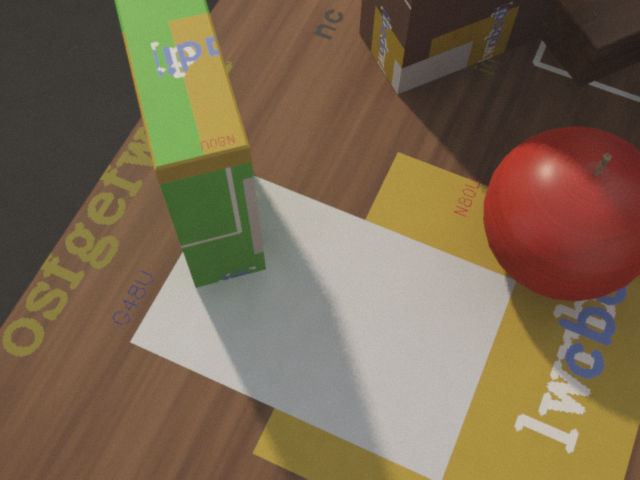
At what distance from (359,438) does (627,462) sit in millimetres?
94

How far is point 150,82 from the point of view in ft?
0.791

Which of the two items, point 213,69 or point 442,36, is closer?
point 213,69

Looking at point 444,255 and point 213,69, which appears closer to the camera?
point 213,69

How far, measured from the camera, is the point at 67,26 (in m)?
1.275

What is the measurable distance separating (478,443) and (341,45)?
7.23 inches

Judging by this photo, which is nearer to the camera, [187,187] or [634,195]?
[187,187]

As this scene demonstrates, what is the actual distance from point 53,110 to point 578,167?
107.2 cm

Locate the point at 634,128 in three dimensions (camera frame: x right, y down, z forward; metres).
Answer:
(0.135, -0.048, 0.341)

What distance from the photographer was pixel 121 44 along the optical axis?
1.260 m

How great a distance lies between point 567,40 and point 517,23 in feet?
0.075

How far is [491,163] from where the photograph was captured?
333 millimetres

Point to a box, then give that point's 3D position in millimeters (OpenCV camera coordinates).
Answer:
(194, 136), at (-37, -30, 233)

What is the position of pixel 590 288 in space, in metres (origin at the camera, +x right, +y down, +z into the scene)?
(0.092, 0.017, 0.272)

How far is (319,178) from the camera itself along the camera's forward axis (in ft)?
1.081

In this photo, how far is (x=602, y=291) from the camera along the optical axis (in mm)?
276

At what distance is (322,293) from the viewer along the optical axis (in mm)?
307

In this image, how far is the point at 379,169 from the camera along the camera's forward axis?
332 mm
